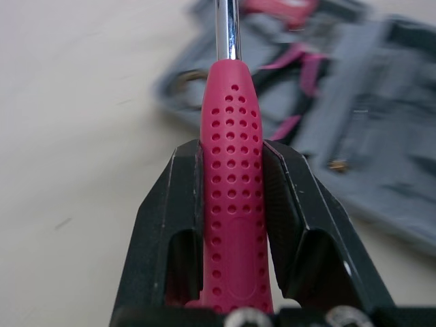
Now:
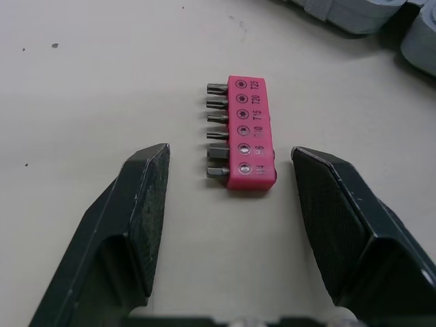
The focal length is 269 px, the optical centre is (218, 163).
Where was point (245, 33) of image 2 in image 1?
hidden
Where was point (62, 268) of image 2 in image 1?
on the gripper
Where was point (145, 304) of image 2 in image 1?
on the gripper
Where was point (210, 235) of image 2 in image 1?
out of view
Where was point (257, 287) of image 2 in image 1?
out of view
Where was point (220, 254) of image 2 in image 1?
out of view
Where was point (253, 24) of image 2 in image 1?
hidden
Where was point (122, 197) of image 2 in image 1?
on the gripper
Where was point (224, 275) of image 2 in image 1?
out of view
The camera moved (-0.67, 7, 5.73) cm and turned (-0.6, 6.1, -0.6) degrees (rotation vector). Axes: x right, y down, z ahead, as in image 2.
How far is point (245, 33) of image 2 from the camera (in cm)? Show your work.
In image 1: hidden, so can't triangulate
Depth ≈ 14.7 cm
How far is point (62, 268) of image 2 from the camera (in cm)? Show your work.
In image 1: it moves with the camera, so can't triangulate
Depth ≈ 5.5 cm
